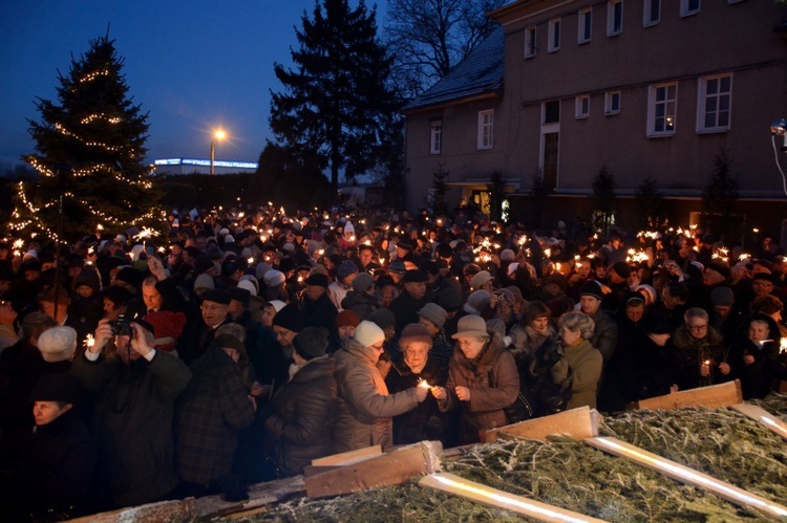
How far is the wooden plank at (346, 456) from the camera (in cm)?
372.9
